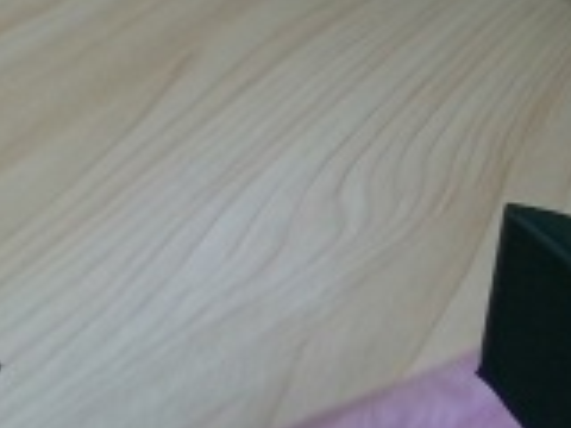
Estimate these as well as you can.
Input: what is distance of the point at 212,326 to the camera
A: 5 cm B: 18 cm C: 7 cm D: 12 cm
Output: B
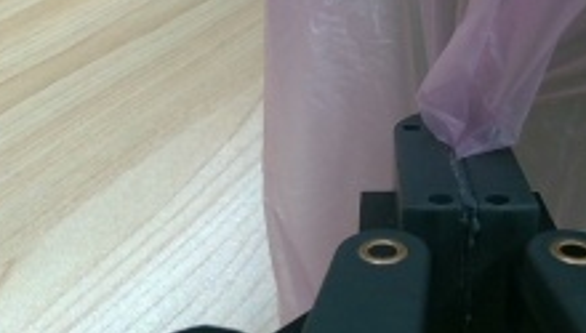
Input: what is distance of the point at 424,166 to the camera
A: 10 cm B: 5 cm
Output: A
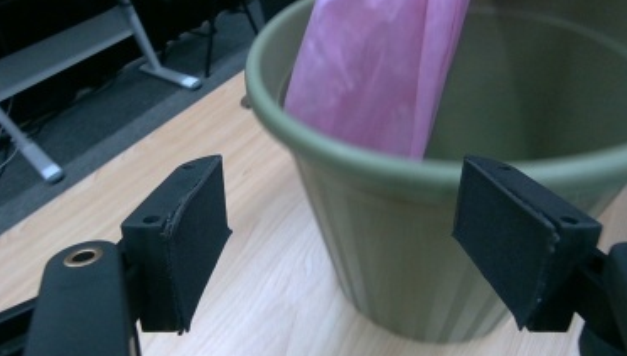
Input: what is distance of the bin at 464,125 to the camera
A: 30 cm B: 65 cm C: 138 cm
Output: A
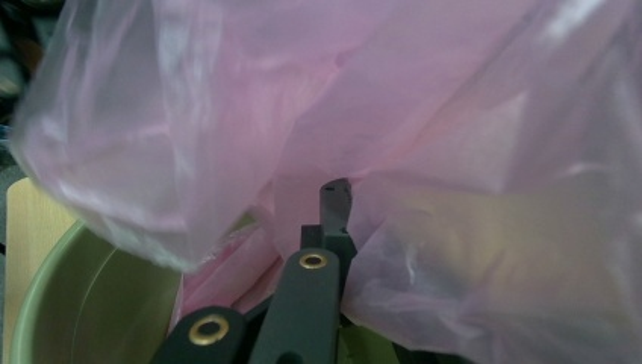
Input: what is distance of the point at 67,290 to the camera
A: 32 cm B: 17 cm
Output: B
